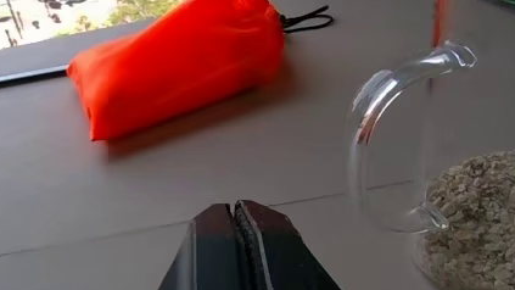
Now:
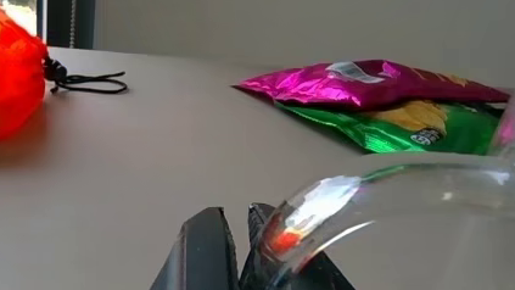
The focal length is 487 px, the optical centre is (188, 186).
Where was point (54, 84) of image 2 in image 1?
hidden
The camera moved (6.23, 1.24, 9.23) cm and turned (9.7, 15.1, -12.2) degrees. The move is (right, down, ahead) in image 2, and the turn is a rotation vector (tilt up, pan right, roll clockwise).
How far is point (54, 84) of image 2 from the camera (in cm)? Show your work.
Same point in image 1: hidden, so can't triangulate
Estimated depth ≈ 38.3 cm
